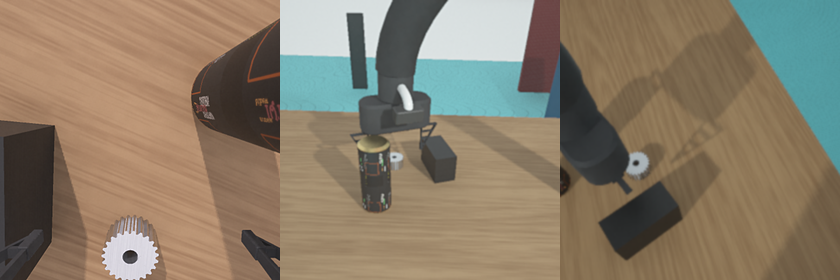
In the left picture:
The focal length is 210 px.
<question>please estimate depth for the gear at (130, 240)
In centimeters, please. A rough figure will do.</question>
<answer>Roughly 15 cm</answer>
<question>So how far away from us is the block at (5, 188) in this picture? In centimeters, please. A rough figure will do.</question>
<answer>Roughly 11 cm</answer>
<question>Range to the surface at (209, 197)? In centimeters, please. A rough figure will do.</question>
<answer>Roughly 17 cm</answer>
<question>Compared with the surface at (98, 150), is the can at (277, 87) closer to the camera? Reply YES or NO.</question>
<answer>YES</answer>
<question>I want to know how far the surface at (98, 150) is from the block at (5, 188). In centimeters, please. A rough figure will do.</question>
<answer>Roughly 7 cm</answer>
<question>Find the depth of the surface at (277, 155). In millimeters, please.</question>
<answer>Roughly 160 mm</answer>
